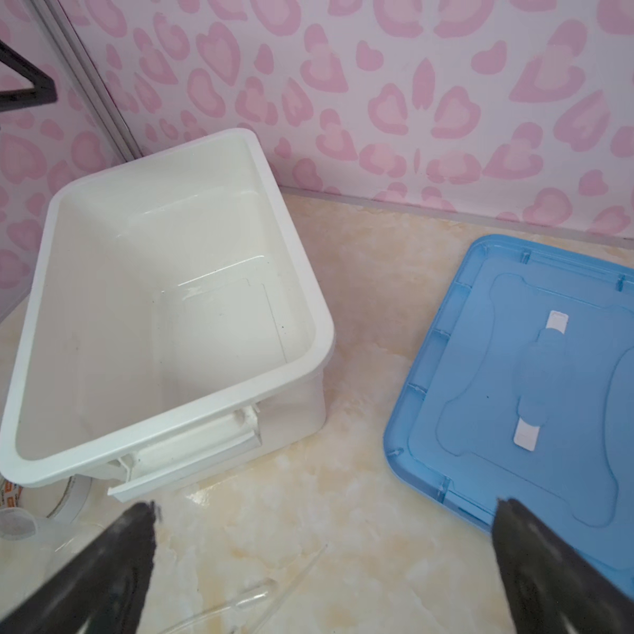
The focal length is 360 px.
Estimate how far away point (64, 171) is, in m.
0.658
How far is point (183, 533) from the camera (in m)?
0.349
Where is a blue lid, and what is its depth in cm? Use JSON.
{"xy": [545, 408], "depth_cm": 35.8}
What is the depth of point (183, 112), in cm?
63.2
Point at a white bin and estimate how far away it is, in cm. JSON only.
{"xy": [175, 344], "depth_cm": 47.1}
